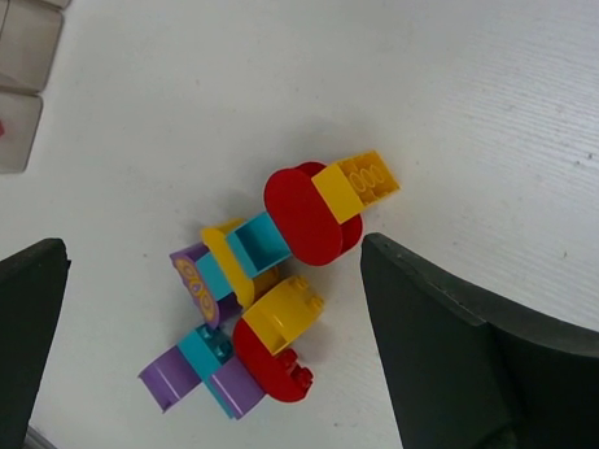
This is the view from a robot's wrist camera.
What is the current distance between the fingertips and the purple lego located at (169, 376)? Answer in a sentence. The distance separating the purple lego located at (169, 376) from the fingertips is 23.5 cm.
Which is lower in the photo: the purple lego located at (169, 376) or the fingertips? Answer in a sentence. In the photo, the purple lego located at (169, 376) appears lower than the fingertips.
